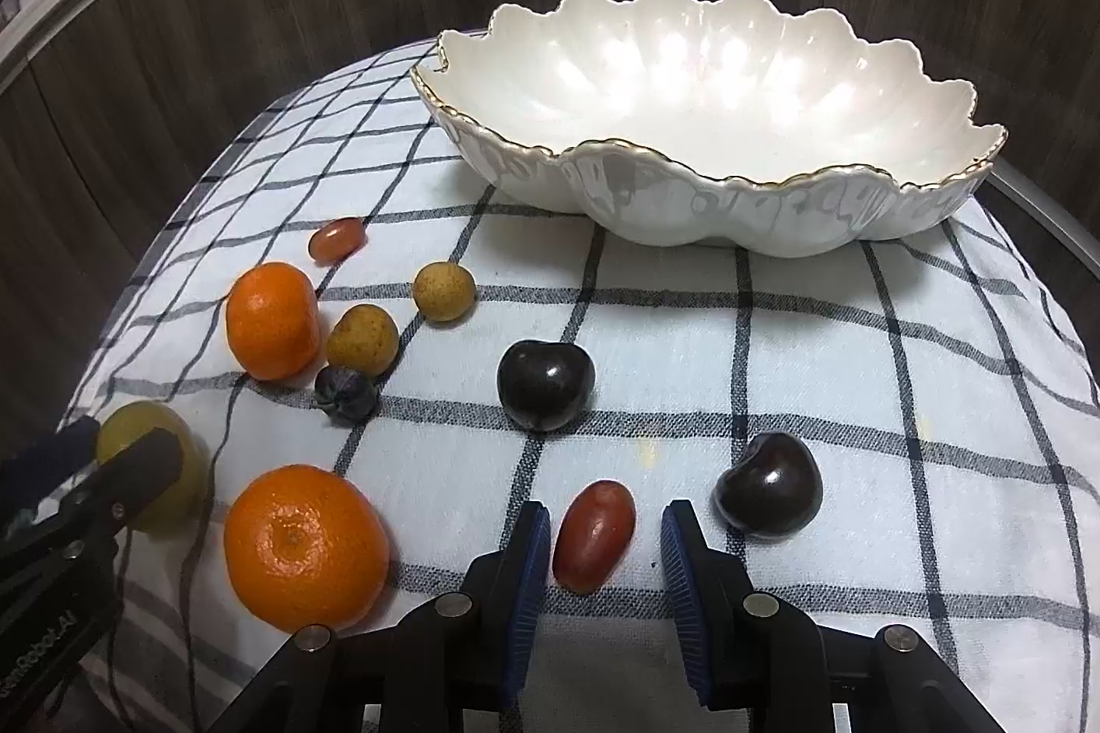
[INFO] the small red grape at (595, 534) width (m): 0.02
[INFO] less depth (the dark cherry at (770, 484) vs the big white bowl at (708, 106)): dark cherry
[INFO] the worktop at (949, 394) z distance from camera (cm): 14
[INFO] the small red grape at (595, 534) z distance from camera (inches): 4
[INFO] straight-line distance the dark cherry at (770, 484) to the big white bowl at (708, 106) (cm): 24
